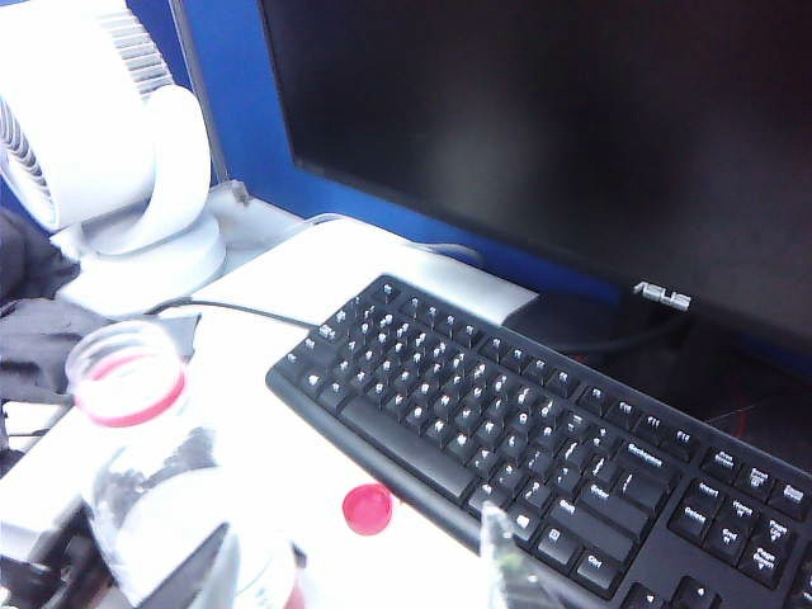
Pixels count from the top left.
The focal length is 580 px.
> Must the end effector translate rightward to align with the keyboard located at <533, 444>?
yes
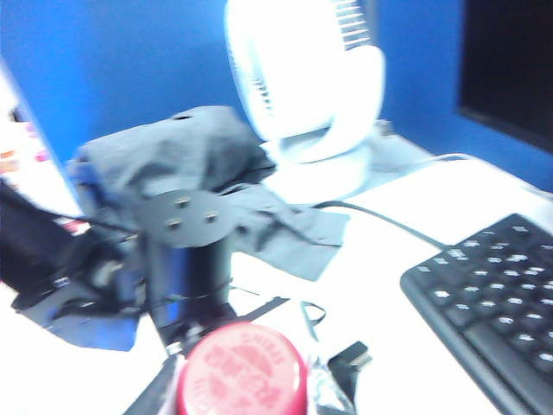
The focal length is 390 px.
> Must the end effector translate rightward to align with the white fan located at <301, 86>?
yes
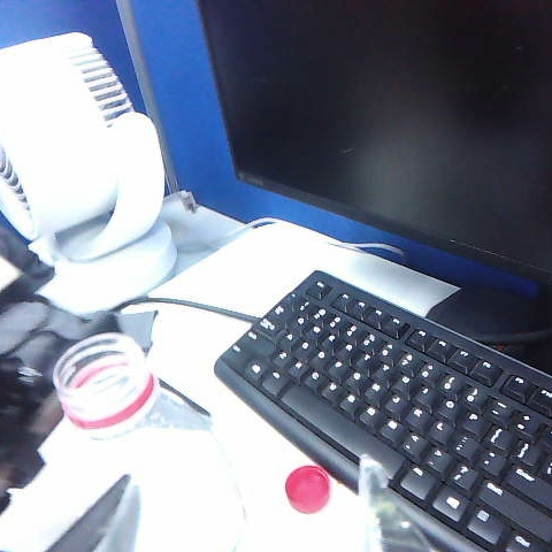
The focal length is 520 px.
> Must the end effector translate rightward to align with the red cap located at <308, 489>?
yes
